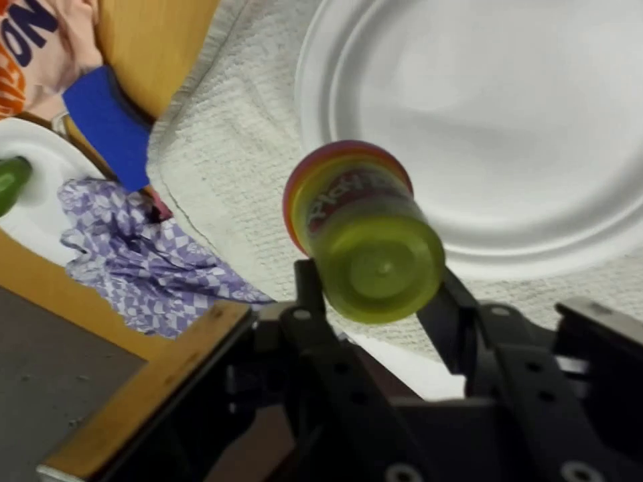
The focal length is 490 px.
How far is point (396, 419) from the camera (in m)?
0.079
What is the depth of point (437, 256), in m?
0.140
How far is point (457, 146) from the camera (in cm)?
22.7
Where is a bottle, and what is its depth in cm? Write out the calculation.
Position in the image: (364, 230)
Opposite edges: (315, 261), (415, 202)
Apparent size = √((415 − 315)² + (261 − 202)²) = 116 px
Actual size ≈ 3.4 cm
Distance = focal length × actual size ÷ apparent size = 490 × 3.4 ÷ 116 = 14.4 cm
